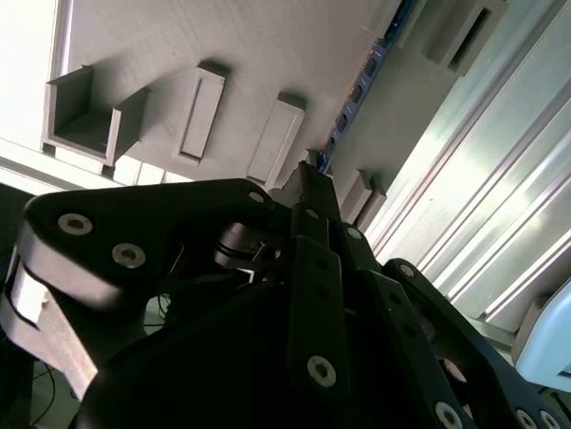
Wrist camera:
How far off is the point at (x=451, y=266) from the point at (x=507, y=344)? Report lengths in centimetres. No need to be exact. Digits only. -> 11
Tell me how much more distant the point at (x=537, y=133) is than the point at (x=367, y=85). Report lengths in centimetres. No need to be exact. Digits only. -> 4
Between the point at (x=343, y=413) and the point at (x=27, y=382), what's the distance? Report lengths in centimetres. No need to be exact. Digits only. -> 207
